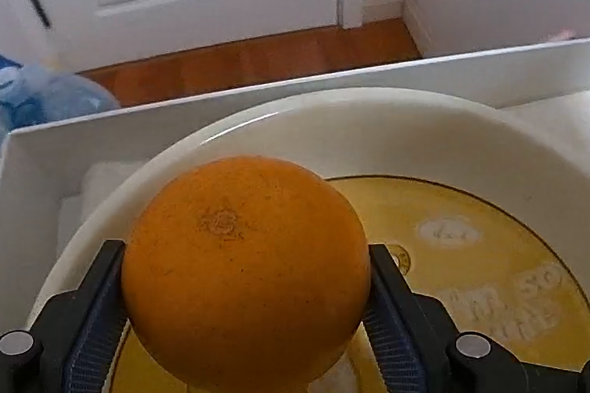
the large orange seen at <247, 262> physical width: 2.0 inches
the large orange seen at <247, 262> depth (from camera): 3.4 inches
